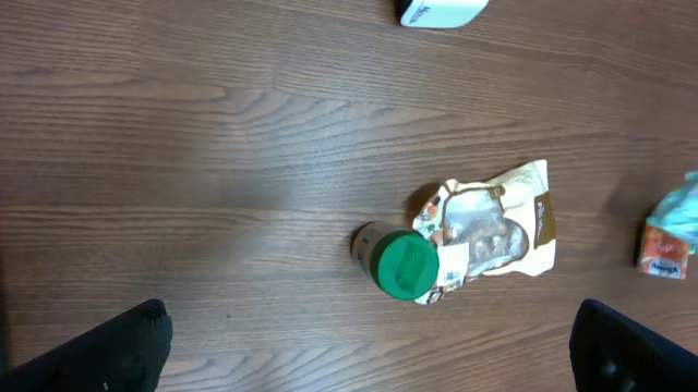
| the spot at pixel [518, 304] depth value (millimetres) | 490 |
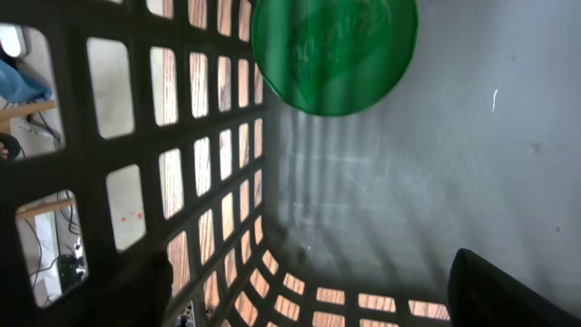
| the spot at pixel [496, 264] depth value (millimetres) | 215 |
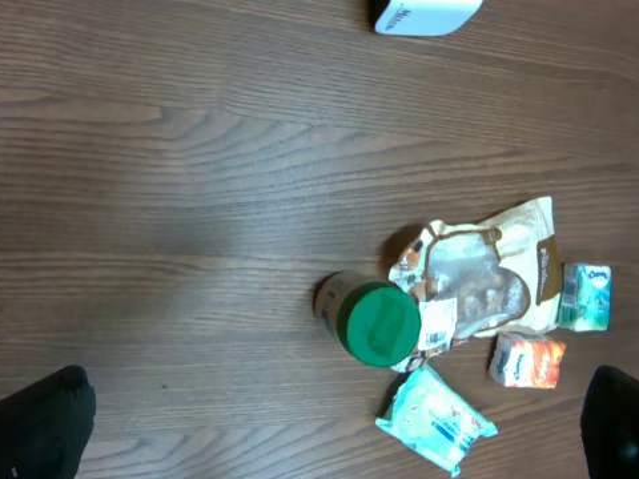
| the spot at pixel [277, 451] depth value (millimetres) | 411 |
